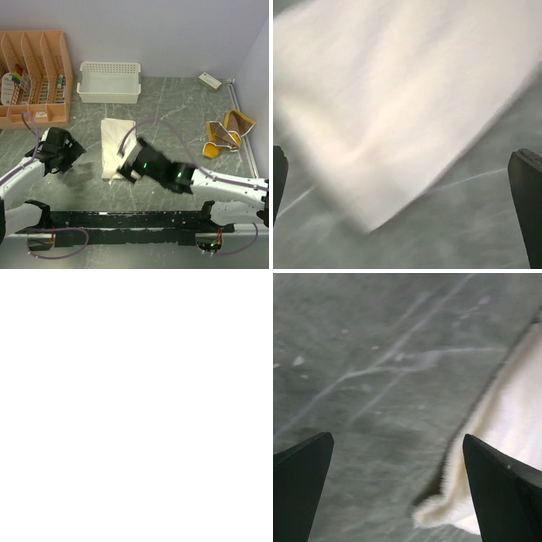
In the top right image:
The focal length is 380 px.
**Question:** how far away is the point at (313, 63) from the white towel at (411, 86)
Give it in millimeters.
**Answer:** 77 mm.

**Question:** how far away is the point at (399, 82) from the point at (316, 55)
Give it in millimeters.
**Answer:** 66 mm.

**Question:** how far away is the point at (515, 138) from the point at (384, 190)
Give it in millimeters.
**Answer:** 121 mm.

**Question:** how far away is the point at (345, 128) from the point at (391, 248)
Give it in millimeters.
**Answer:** 96 mm.

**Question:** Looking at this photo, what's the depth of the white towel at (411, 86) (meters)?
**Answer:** 0.299 m.

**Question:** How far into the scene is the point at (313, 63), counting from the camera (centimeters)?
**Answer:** 28.3 cm.

